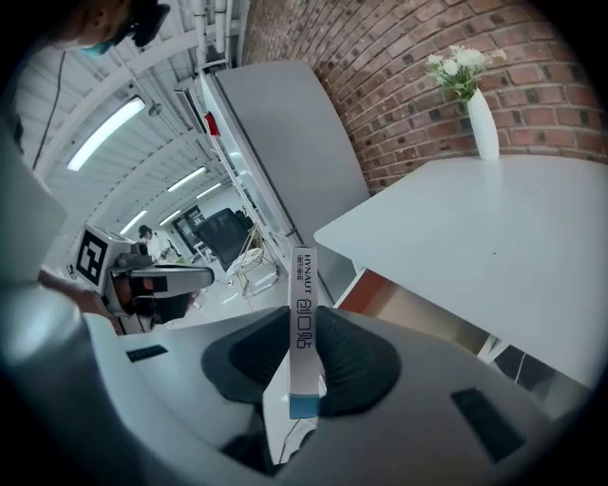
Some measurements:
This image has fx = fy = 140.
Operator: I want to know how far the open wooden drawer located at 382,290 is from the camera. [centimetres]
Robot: roughly 36.5 cm
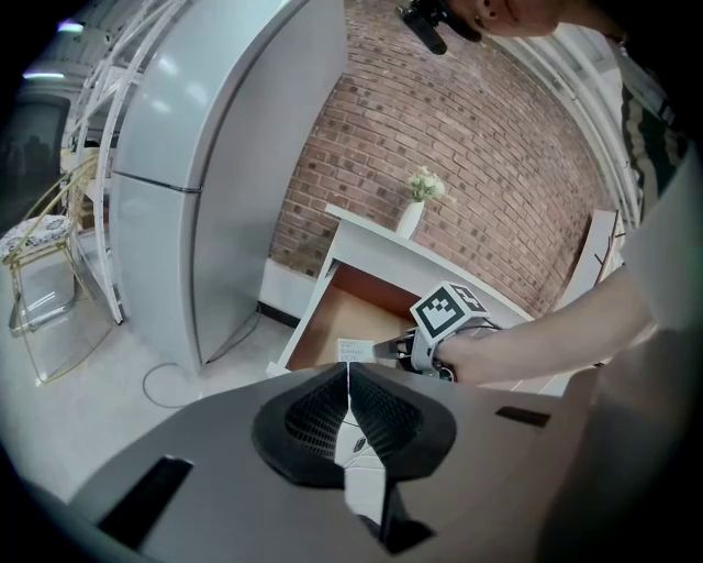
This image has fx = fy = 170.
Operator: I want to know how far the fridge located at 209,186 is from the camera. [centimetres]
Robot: roughly 29.8 cm
